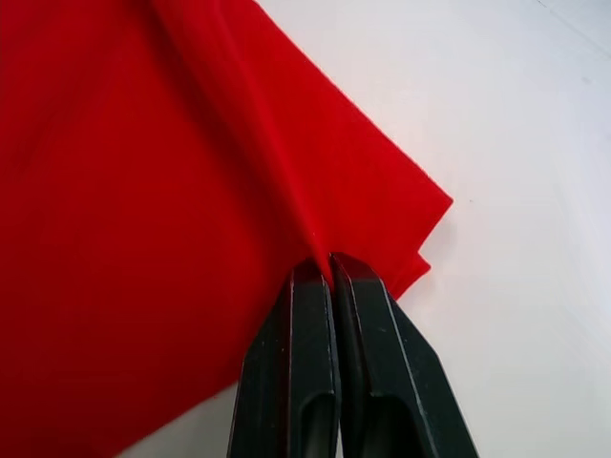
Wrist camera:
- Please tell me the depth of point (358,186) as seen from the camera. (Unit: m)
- Approx. 0.109m
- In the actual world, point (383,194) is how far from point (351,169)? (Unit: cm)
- Approx. 1.2cm
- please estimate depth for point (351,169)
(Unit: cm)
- Approx. 11.1cm
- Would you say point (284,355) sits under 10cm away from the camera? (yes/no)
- Yes
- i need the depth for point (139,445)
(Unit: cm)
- Approx. 8.3cm
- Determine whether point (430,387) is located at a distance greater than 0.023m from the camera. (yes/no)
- Yes
